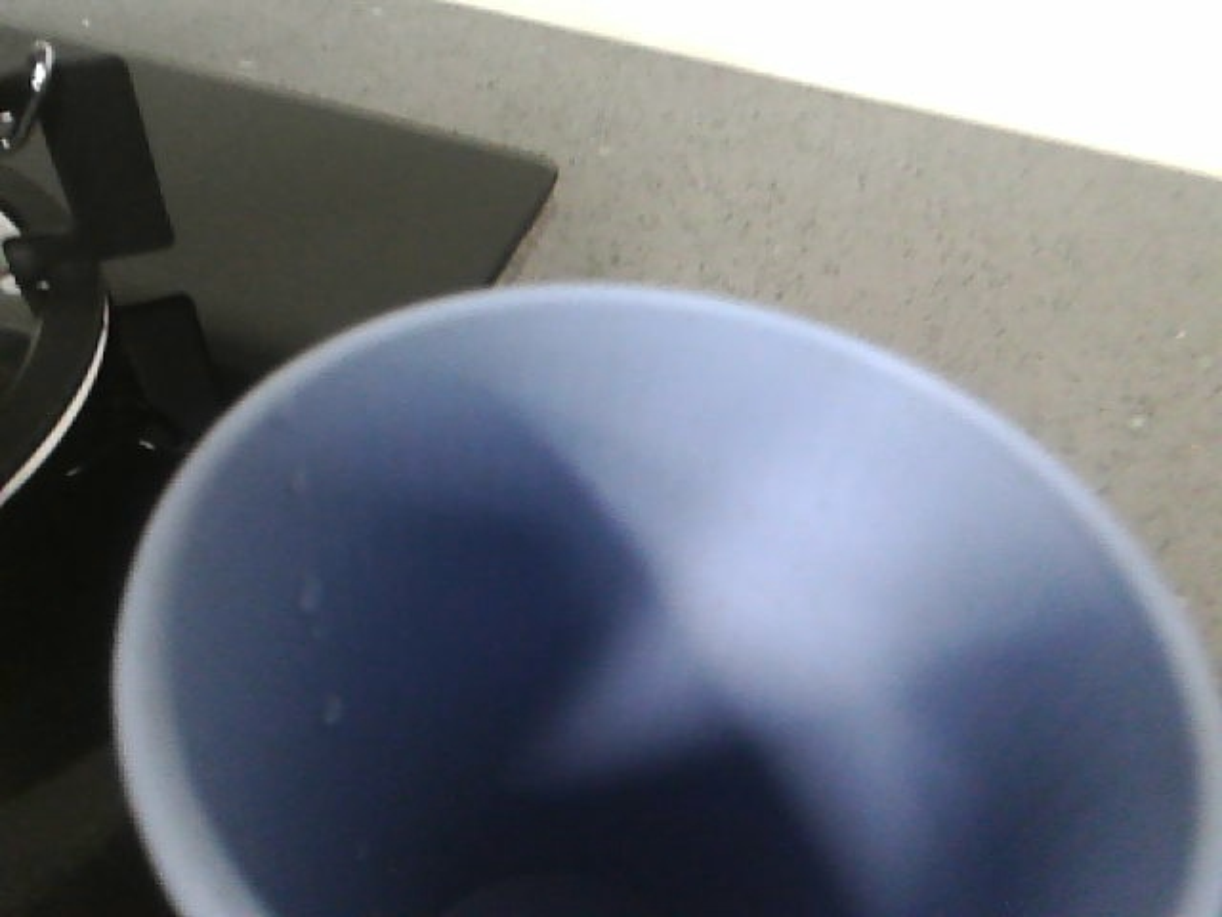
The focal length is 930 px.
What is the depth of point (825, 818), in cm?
11.8
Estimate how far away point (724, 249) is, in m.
0.301
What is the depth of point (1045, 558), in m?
0.091
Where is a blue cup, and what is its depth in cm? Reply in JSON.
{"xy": [562, 600], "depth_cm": 12.0}
